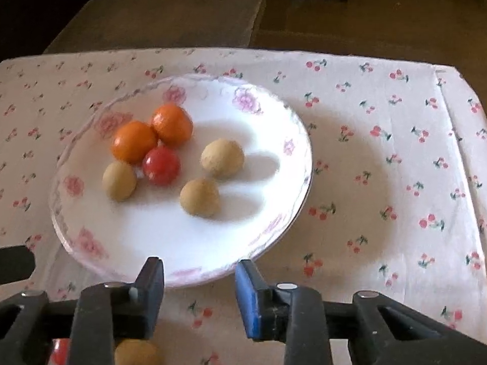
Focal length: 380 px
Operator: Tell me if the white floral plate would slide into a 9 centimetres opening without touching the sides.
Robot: no
